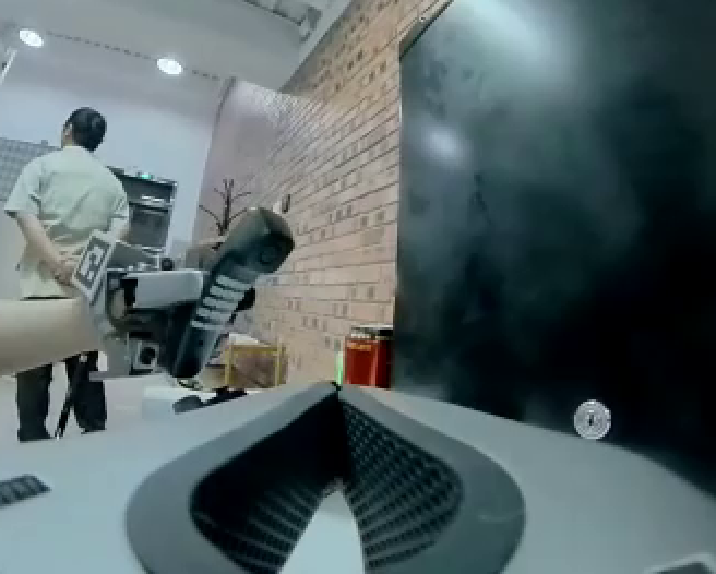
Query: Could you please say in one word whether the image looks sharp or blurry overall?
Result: Blurry
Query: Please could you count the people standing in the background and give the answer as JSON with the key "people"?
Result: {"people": 1}
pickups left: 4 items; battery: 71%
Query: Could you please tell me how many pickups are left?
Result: 4 items
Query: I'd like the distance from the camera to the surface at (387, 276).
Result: about 0.979 m
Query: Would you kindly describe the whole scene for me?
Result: The view looks past a dark gripper with ribbed inner surfaces into a room with a brick-patterned wall and a large dark, glossy panel on the right. On the left, a dark handset is held up in front of a device with a black-and-white marker, and a red-orange container stands near the wall. Further back, a person in a light shirt and dark trousers faces away from the camera.
